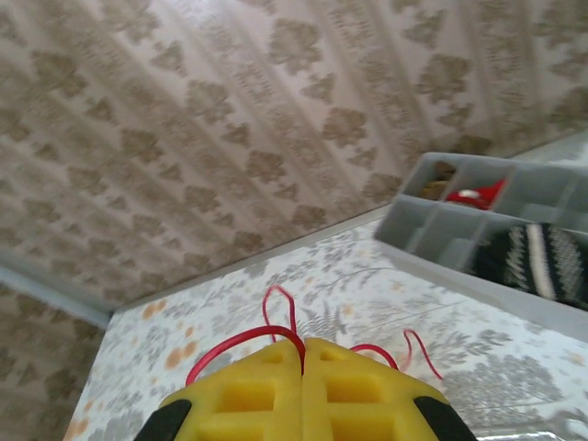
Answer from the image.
- What's nearer the camera in this picture, point (541,394) or point (378,143)?
= point (541,394)
- Judging by depth only, is point (109,344) nearer to the viewer than point (433,163)?
= No
- Along the viewing direction, how far away is point (445,330) (cm)? Number only.
= 43.0
- Tell me how far into the scene point (177,129) sits, measured from the camera. Answer in cm. Number only.
= 52.7
- What depth would a depth sensor at the camera report for point (307,298) (cm)? Number only.
= 57.8
